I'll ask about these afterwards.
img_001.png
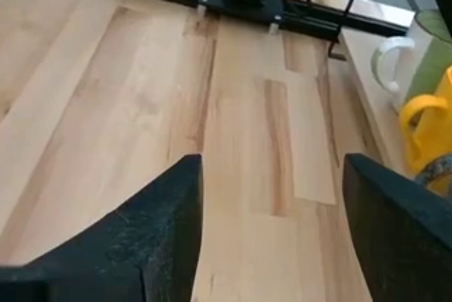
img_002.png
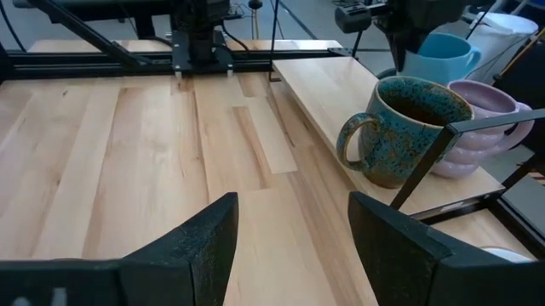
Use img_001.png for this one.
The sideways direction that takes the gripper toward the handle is right.
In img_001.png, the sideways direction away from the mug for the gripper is left.
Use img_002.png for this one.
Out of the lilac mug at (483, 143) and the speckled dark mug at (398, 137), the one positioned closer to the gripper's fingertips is the speckled dark mug.
